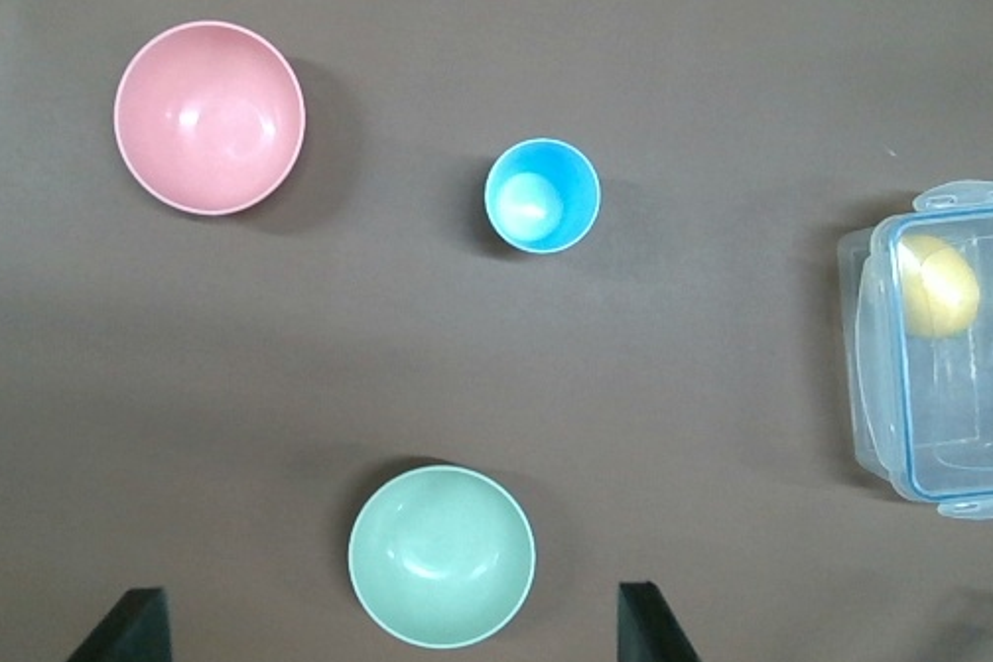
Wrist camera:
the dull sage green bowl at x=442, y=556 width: 14 cm.
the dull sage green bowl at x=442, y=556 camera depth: 60 cm.
